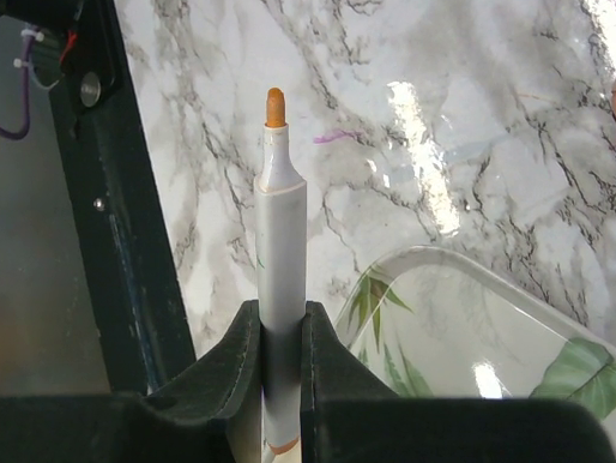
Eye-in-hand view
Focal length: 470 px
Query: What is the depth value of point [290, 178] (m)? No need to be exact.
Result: It's 0.11 metres away.
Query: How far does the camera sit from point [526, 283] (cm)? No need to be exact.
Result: Its depth is about 22 centimetres.
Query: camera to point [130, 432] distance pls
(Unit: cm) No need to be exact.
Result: That's 4 centimetres.
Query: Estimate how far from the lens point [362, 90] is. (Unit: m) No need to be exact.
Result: 0.27 metres or so.
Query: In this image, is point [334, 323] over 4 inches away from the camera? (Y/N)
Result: Y
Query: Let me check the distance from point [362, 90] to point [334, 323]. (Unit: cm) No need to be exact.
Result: The distance is about 13 centimetres.
